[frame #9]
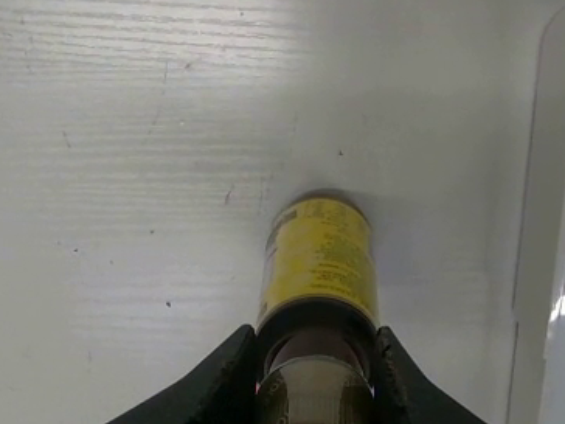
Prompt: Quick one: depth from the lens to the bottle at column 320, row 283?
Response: 159 millimetres

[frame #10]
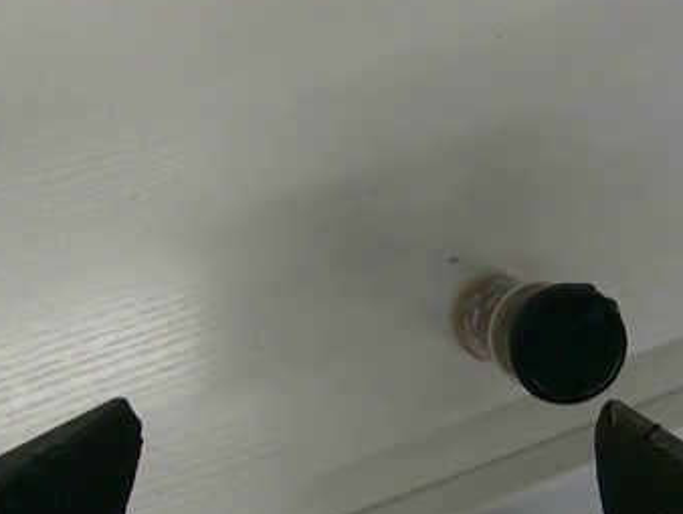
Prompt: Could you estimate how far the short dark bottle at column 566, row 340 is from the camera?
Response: 259 millimetres

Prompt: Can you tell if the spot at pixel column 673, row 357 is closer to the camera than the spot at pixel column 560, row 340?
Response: no

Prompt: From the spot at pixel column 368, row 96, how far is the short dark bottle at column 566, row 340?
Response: 152 millimetres

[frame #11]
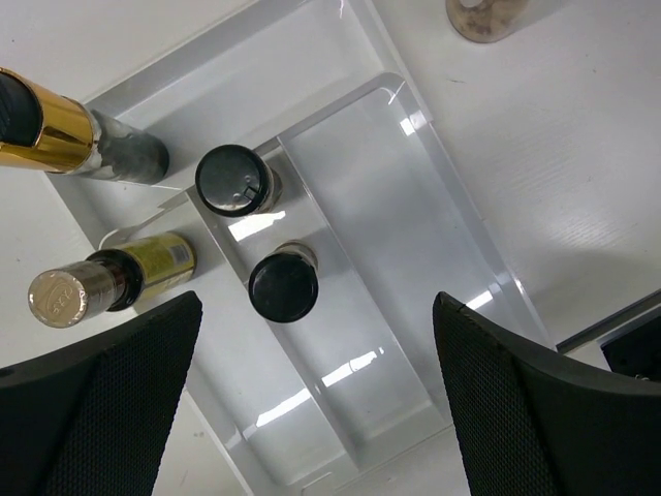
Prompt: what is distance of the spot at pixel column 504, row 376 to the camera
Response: 86 millimetres

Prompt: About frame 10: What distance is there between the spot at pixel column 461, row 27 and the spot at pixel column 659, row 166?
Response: 113 millimetres

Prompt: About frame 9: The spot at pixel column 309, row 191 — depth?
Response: 259 millimetres

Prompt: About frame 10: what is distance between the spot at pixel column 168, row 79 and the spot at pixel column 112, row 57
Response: 25 millimetres

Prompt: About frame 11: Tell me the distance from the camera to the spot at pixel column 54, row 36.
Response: 320 millimetres

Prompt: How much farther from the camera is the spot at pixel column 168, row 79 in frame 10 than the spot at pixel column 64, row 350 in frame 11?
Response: 259 millimetres

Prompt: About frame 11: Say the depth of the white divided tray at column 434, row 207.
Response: 339 millimetres

